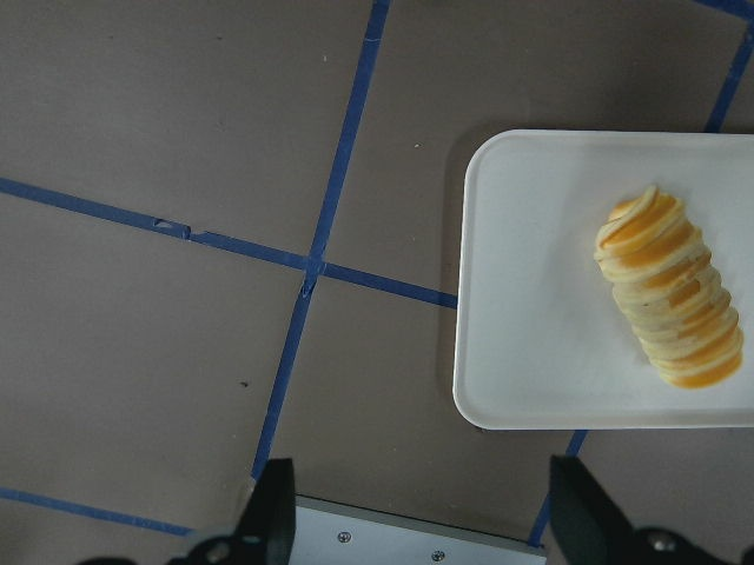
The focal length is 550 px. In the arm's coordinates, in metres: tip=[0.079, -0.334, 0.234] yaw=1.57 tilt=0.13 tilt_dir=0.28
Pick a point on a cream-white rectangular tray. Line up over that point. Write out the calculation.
Cream-white rectangular tray: pixel (550, 358)
Where the gripper would land: (384, 287)
Error right in the picture ≈ 0.123 m
Error up in the picture ≈ -0.059 m
Picture right, in the arm's axes = (cos(yaw), sin(yaw)) = (cos(1.57), sin(1.57)) = (0.001, 1.000)
Picture up, in the arm's axes = (-sin(yaw), cos(yaw)) = (-1.000, 0.001)
Move = error right × picture right + error up × picture up = 0.123 × (0.001, 1.000) + (-0.059) × (-1.000, 0.001) = (0.059, 0.123) m
Target = tip + move = (0.079, -0.334) + (0.059, 0.123) = (0.138, -0.211) m
Distance to move = √(0.059² + 0.123²) = 0.136 m
Already lined up (within 0.02 m)? 0.136 ≥ 0.02, so no
